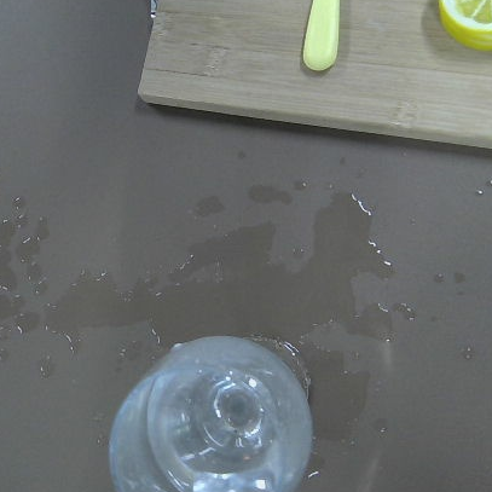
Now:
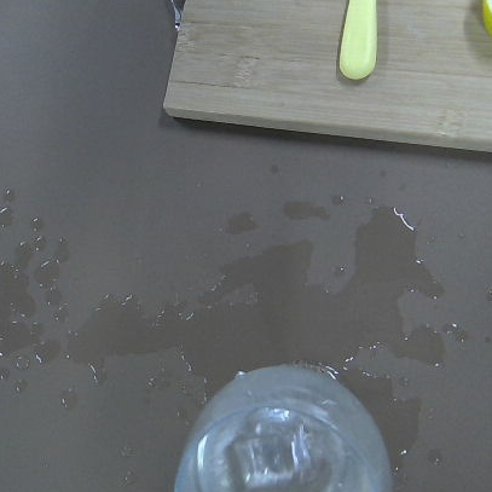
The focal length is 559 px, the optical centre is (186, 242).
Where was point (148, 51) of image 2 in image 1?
[126, 39]
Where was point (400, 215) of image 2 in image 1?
[358, 201]
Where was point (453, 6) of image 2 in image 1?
[413, 2]
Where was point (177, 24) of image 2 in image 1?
[152, 14]
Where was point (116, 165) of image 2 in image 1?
[94, 148]
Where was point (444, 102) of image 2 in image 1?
[400, 93]
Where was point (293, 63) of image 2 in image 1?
[260, 53]
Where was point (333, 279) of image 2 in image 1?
[292, 260]
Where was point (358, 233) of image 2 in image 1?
[317, 217]
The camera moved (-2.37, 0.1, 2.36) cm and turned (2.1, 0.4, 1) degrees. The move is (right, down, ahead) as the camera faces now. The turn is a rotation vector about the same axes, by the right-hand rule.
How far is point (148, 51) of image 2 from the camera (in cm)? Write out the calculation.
Same point in image 1: (126, 39)
Lens distortion: small
Corrected for the turn = (126, 39) rotated by (-2.1, -0.4, -1) degrees = (120, 63)
Shift in x = 120 - 148 = -28 px
Pixels from centre = 120 - 186 = -66 px
Depth = (focal length * move right - pixels from centre * move ahead) / shift = (559 * (-2.37) - (-66) * 2.36) / (-28) = (-1324.83 - (-155.76)) / (-28) = -1169.07 / (-28) = 41.8 cm
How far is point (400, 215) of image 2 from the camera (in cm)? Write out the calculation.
Same point in image 1: (358, 201)
Lens distortion: small
Corrected for the turn = (358, 201) rotated by (-2.1, -0.4, -1) degrees = (353, 219)
Shift in x = 353 - 400 = -47 px
Pixels from centre = 353 - 186 = 167 px
Depth = (focal length * move right - pixels from centre * move ahead) / shift = (559 * (-2.37) - 167 * 2.36) / (-47) = (-1324.83 - 394.12) / (-47) = -1718.95 / (-47) = 36.6 cm
